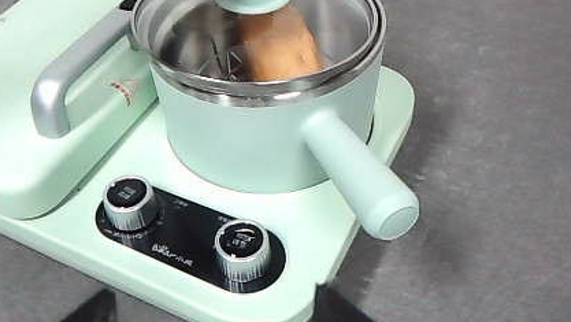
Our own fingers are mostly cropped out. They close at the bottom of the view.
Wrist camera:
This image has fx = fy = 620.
- approach-axis distance from the fingertips to the orange-brown potato at (275,44): 29.1 centimetres.
- the orange-brown potato at (275,44) left-right relation to gripper: Right.
